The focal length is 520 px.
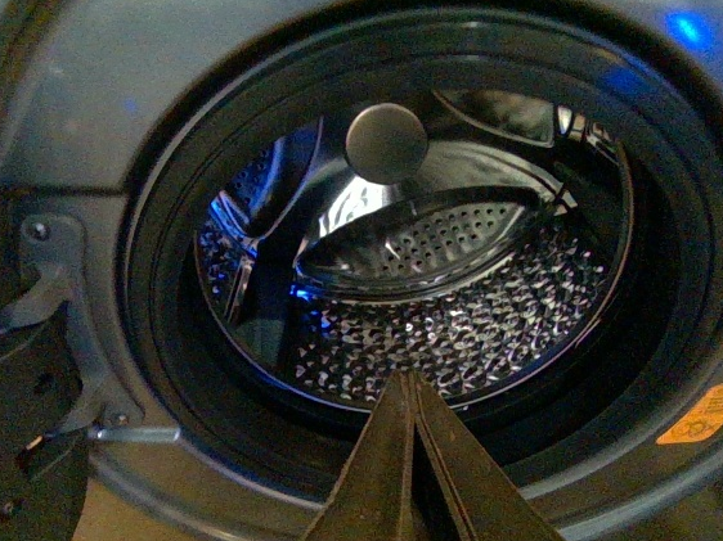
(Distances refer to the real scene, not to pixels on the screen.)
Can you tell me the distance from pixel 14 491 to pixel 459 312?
1.937 ft

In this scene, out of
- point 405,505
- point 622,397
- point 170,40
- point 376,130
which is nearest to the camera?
point 405,505

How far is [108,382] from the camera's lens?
29.6 cm

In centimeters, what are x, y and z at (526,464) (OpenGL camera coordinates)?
(12.4, -14.6, -38.1)

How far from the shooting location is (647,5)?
206 mm

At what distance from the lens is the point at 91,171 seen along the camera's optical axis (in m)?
0.229

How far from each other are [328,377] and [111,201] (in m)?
0.462

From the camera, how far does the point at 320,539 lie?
2.33 inches

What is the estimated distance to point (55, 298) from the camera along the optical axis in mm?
253

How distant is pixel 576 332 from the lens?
408 millimetres

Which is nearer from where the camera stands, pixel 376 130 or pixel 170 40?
pixel 170 40

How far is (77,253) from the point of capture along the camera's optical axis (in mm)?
250

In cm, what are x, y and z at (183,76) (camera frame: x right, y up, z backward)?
(-7.2, 7.9, -20.9)

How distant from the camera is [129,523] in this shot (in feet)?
1.196

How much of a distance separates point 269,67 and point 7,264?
0.147 meters

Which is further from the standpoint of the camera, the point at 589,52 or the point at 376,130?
the point at 376,130

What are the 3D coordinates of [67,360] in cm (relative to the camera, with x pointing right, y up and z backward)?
(-15.7, -4.8, -26.6)

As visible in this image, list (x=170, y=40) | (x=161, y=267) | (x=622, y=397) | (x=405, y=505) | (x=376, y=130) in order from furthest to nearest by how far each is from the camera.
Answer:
(x=376, y=130), (x=622, y=397), (x=161, y=267), (x=170, y=40), (x=405, y=505)

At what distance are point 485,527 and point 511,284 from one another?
0.697 meters

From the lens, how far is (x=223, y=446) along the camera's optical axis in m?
0.341

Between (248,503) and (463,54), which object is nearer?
(463,54)

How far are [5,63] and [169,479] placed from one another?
0.888 ft

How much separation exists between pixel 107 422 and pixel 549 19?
32.4 cm
